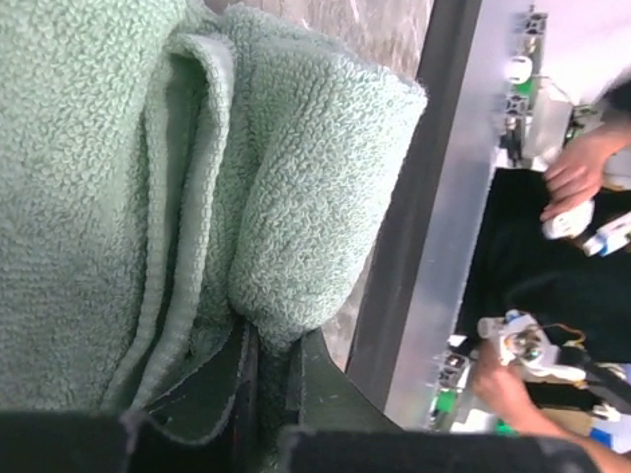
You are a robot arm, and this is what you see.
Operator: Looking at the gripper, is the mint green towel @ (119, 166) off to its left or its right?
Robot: Left.
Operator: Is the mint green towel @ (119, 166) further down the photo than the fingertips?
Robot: No.
